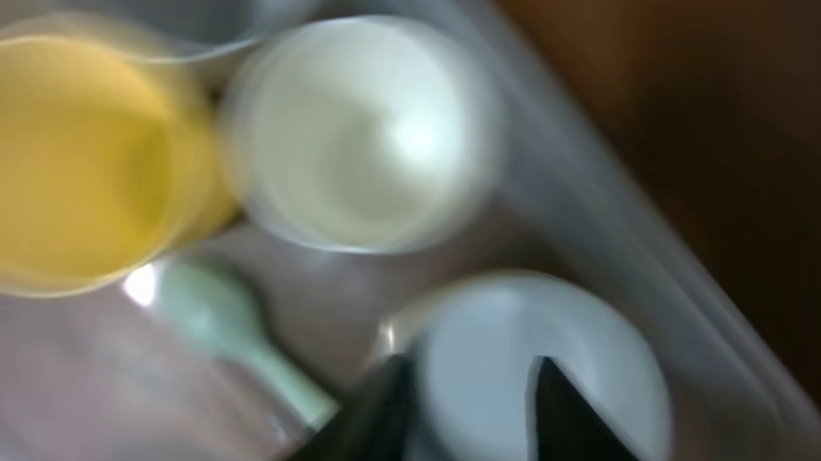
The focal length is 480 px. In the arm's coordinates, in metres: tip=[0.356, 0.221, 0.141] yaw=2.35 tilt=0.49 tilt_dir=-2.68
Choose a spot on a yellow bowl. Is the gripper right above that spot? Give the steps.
Yellow bowl: pixel (112, 191)
Going straight down, the gripper lands at: (417, 299)
Error right in the picture ~ -0.125 m
Error up in the picture ~ 0.049 m
Picture right, in the arm's axes = (cos(yaw), sin(yaw)) = (cos(2.35), sin(2.35)) = (-0.703, 0.711)
Picture up, in the arm's axes = (-sin(yaw), cos(yaw)) = (-0.711, -0.703)
Move = error right * picture right + error up * picture up = -0.125 * (-0.703, 0.711) + 0.049 * (-0.711, -0.703) = (0.053, -0.123) m
Target = tip + move = (0.356, 0.221) + (0.053, -0.123) = (0.409, 0.098) m
Distance to move = sqrt(0.053**2 + (-0.123)**2) = 0.134 m
Lined up (within 0.02 m)? 0.134 >= 0.02, so no
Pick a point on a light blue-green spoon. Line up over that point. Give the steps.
Light blue-green spoon: pixel (207, 303)
Going straight down, the gripper lands at: (417, 299)
Error right in the picture ~ -0.101 m
Error up in the picture ~ -0.001 m
Picture right, in the arm's axes = (cos(yaw), sin(yaw)) = (cos(2.35), sin(2.35)) = (-0.703, 0.711)
Picture up, in the arm's axes = (-sin(yaw), cos(yaw)) = (-0.711, -0.703)
Move = error right * picture right + error up * picture up = -0.101 * (-0.703, 0.711) + (-0.001) * (-0.711, -0.703) = (0.072, -0.071) m
Target = tip + move = (0.356, 0.221) + (0.072, -0.071) = (0.428, 0.150) m
Distance to move = sqrt(0.072**2 + (-0.071)**2) = 0.101 m
Lined up to begin with (within 0.02 m)? 0.101 >= 0.02, so no
